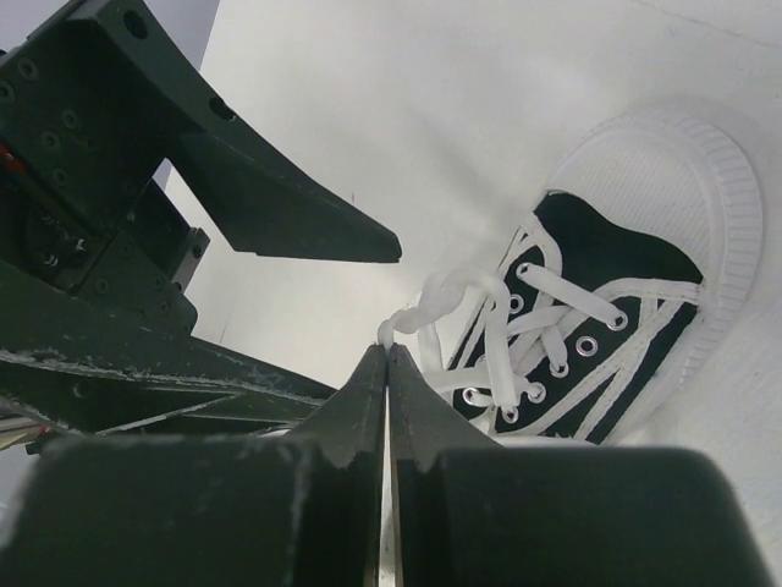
I want a half-size crop that includes the shoe at (620, 284). Which half do I discard, left or right?
A) right
B) left
Answer: B
If this photo were mirrored horizontally, on which side of the gripper would the shoe at (620, 284) appear, right or left?
A) right
B) left
Answer: B
For the black tongue at (601, 251) to come early in a sideways sweep across the picture, which side should the sweep start on, left or right?
A) left
B) right
Answer: B
